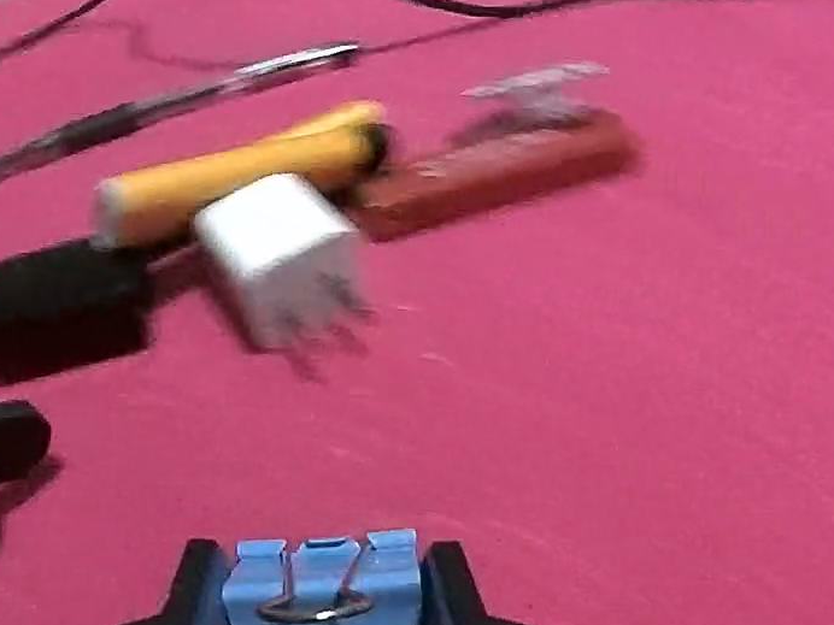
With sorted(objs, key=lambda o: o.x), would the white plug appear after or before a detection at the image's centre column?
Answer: before
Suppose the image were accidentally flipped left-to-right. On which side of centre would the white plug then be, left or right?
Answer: right
